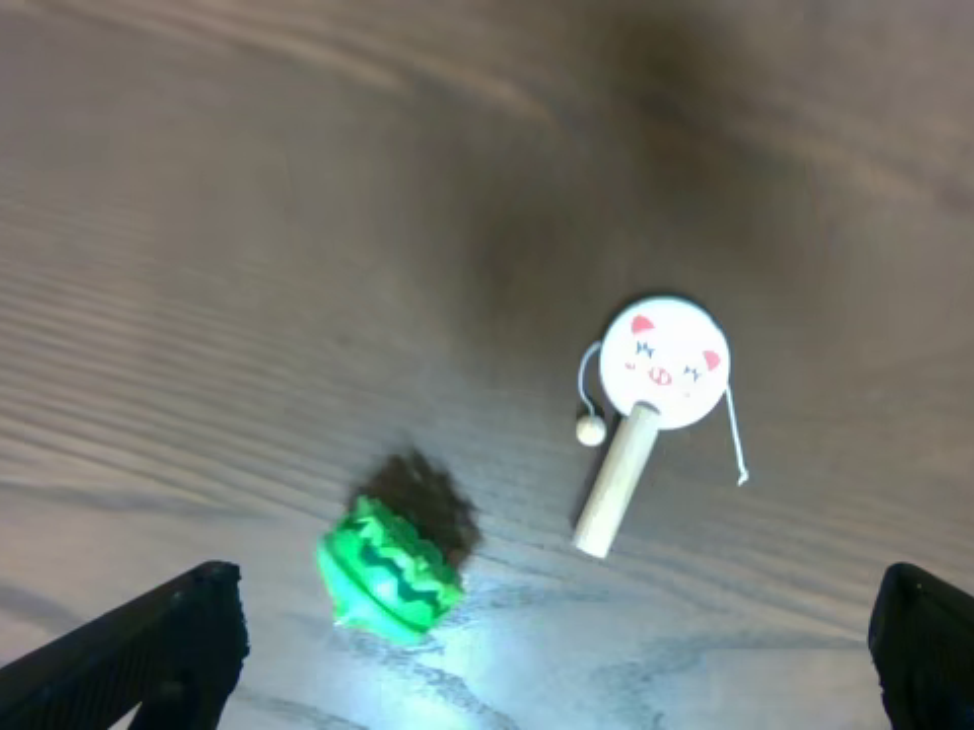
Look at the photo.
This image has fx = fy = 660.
The left-right offset of the small green toy at [388, 574] with respect to the end effector is 2 inches left.
The approach depth from the fingertips to the small green toy at [388, 574] is about 4 inches.
